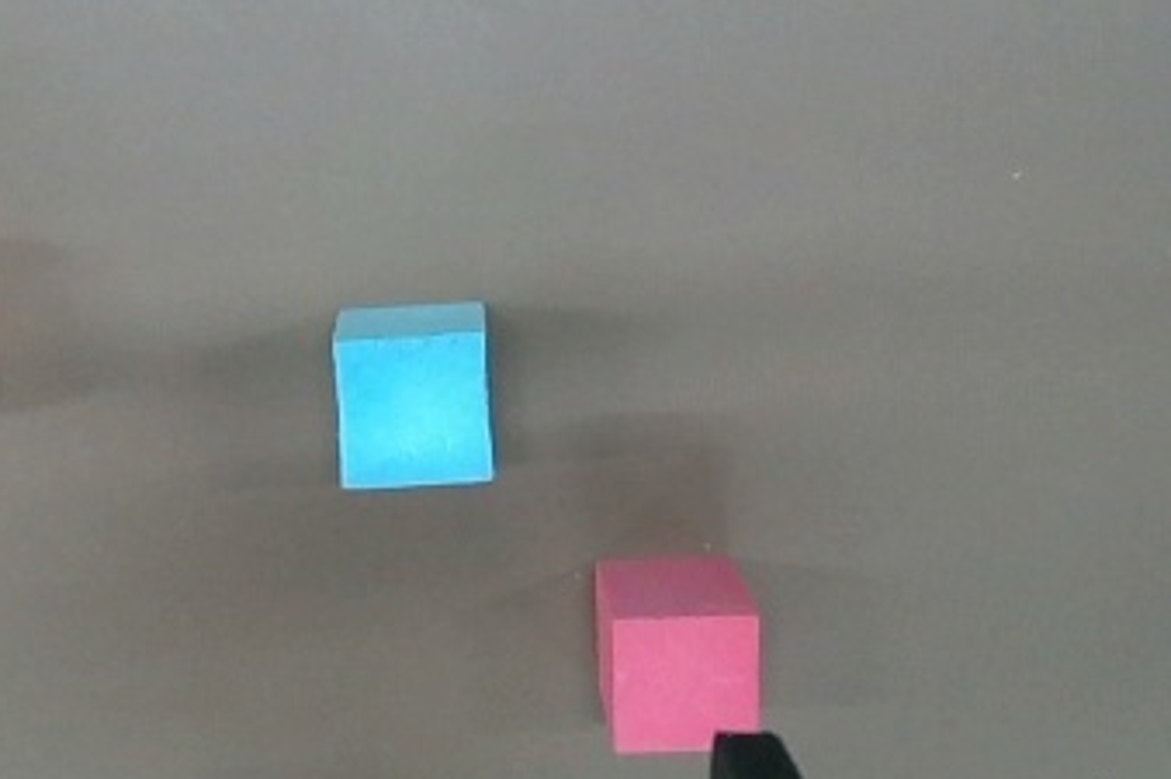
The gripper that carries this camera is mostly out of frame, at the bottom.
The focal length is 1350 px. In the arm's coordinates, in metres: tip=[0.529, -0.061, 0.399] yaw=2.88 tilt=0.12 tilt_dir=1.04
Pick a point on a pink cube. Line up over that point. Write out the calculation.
Pink cube: pixel (677, 618)
Spot straight below the gripper: (411, 206)
Offset right in the image ≈ 0.103 m
Offset up in the image ≈ -0.154 m
Image right, in the arm's axes = (cos(yaw), sin(yaw)) = (cos(2.88), sin(2.88)) = (-0.966, 0.259)
Image up, in the arm's axes = (-sin(yaw), cos(yaw)) = (-0.259, -0.966)
Move = offset right × image right + offset up × image up = 0.103 × (-0.966, 0.259) + (-0.154) × (-0.259, -0.966) = (-0.060, 0.175) m
Goal = tip + move = (0.529, -0.061) + (-0.060, 0.175) = (0.469, 0.114) m
Length of the move = √((-0.060)² + 0.175²) = 0.185 m
Lined up already (within 0.02 m)? 0.185 ≥ 0.02, so no
